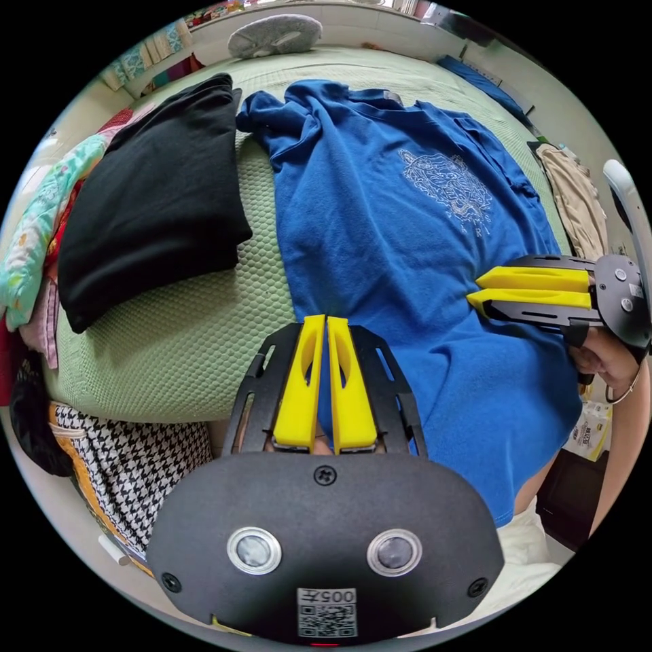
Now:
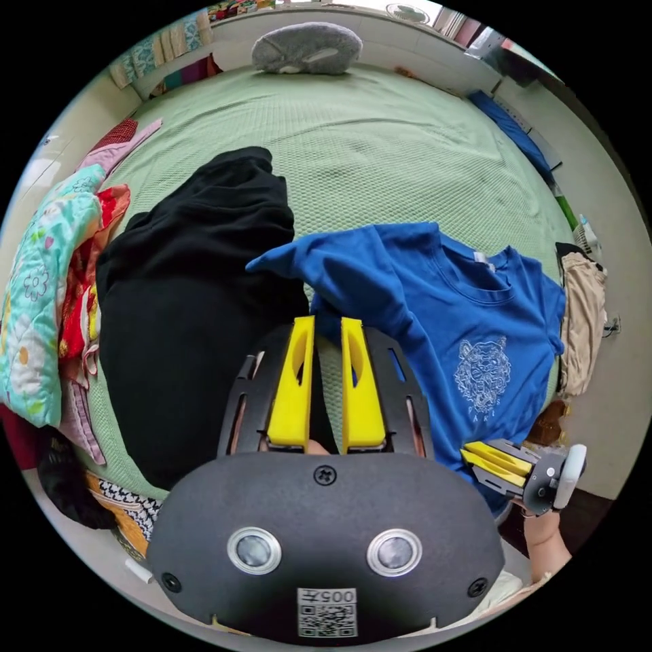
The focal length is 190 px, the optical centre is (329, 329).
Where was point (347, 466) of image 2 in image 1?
on the gripper
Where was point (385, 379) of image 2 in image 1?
moved
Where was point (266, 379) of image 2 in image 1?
on the gripper
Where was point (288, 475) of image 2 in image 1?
on the gripper
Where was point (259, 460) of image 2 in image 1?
on the gripper
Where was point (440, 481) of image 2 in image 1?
on the gripper
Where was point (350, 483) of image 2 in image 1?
on the gripper
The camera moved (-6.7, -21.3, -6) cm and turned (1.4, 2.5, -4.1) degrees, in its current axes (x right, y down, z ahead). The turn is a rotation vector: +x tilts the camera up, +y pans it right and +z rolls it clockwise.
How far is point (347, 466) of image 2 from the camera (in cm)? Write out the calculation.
Match in image 1: it moves with the camera, so can't triangulate
Estimated depth ≈ 4.8 cm
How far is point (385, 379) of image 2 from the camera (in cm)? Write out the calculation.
Match in image 1: it moved, so can't triangulate
Estimated depth ≈ 8.3 cm
